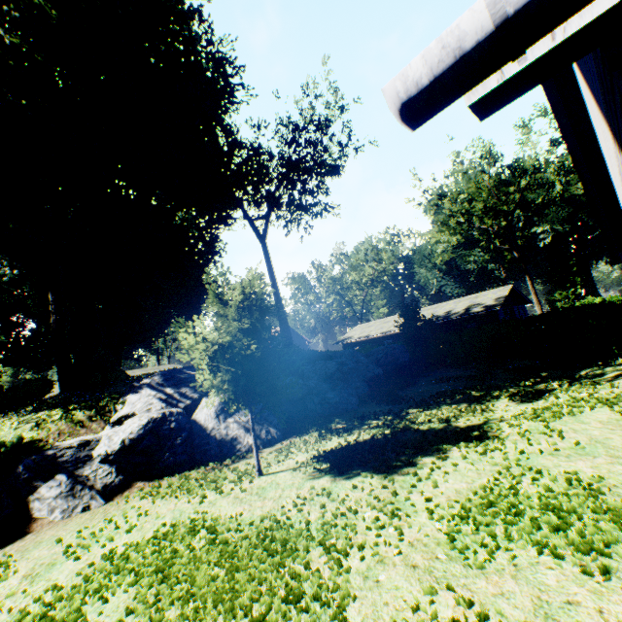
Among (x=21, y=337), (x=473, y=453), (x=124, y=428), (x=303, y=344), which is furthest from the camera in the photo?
(x=303, y=344)

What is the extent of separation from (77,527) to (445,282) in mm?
82031

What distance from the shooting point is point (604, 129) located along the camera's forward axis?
2.66m

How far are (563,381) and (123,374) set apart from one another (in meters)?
23.5

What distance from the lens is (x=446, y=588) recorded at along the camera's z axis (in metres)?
3.01

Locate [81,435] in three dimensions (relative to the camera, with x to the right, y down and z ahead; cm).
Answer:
(-710, 386, 960)

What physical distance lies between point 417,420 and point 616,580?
6737 millimetres

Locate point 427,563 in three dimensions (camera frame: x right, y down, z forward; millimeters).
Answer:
(1279, 2778, 3426)

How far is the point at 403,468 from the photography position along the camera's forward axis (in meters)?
6.08

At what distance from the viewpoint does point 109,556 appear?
4.88m

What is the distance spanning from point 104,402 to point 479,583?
1207 cm

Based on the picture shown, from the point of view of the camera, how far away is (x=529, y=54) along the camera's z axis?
1.13 meters

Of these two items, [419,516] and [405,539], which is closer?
[405,539]

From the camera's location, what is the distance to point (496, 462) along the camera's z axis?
17.5 feet

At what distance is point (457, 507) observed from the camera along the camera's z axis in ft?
14.4

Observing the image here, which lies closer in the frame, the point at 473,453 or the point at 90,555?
the point at 90,555

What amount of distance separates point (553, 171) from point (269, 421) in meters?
43.7

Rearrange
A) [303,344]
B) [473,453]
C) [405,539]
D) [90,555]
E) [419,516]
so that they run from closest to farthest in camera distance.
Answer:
[405,539]
[419,516]
[90,555]
[473,453]
[303,344]

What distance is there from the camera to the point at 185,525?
5.42 m

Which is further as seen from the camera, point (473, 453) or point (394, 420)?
point (394, 420)

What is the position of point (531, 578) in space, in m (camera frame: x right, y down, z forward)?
(2.03, 2.48, 2.88)

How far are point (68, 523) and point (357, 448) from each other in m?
6.55

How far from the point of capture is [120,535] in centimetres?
564
